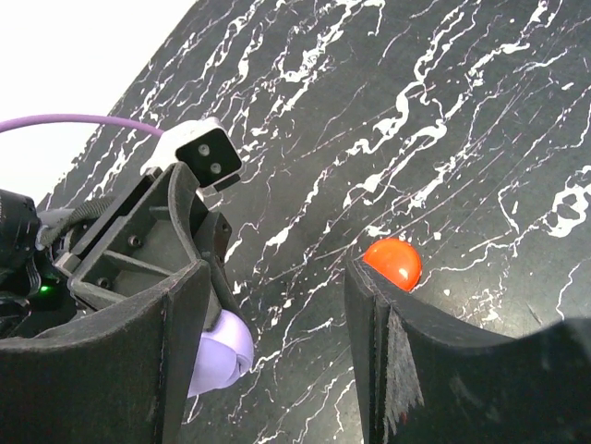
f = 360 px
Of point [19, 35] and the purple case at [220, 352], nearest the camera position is the purple case at [220, 352].
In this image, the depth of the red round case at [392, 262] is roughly 30 centimetres.
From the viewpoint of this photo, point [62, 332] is 7 centimetres away.
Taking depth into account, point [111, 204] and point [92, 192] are 36 centimetres apart.
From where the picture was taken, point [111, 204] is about 23 centimetres away.
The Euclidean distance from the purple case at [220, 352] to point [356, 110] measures 31 centimetres.
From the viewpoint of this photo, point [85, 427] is 6 centimetres away.
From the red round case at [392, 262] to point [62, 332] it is 26 centimetres.
